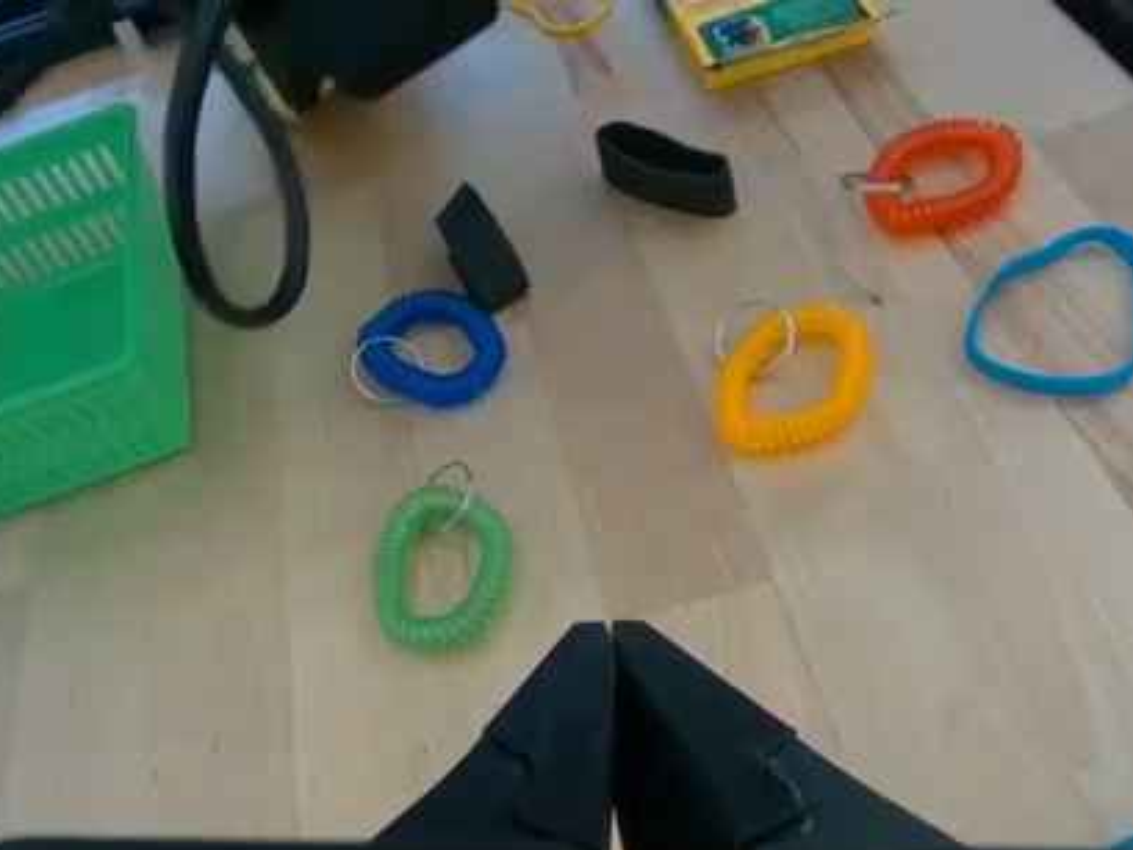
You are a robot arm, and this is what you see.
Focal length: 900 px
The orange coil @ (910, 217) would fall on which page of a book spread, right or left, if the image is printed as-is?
right
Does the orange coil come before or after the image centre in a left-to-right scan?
after
